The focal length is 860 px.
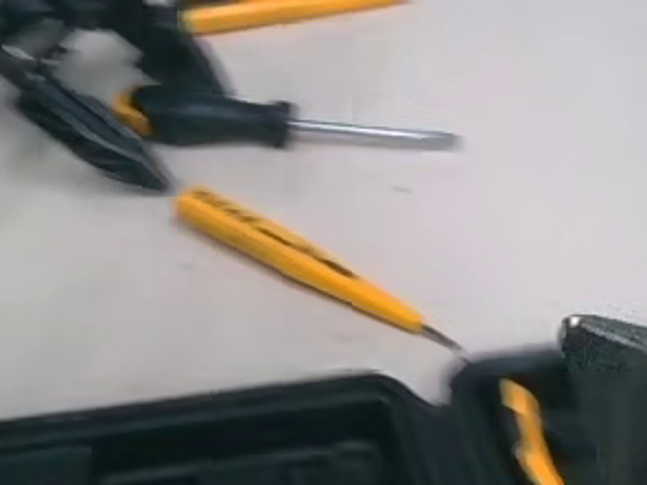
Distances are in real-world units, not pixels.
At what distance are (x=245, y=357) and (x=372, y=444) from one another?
55 millimetres

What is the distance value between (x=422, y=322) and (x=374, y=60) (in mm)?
173

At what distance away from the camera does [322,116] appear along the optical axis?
38.8cm

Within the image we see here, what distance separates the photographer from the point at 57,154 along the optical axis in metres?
0.360

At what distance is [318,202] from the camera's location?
0.343 m

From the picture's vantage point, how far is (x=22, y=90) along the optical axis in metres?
0.342

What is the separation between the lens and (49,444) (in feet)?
0.781

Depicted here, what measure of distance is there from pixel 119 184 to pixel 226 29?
5.26 inches

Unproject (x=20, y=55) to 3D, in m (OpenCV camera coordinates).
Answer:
(-0.124, -0.077, 0.340)

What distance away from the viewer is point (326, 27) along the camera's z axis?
0.449 m

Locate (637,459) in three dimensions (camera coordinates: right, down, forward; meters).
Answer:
(0.031, 0.022, 0.089)

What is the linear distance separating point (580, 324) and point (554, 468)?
0.153 m

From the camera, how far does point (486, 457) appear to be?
23.8 cm

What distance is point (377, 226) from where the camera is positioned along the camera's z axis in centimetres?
33.4

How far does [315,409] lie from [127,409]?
5.5cm

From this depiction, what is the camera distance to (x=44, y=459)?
0.236m

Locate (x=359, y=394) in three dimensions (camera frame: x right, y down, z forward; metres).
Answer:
(0.010, 0.044, 0.251)
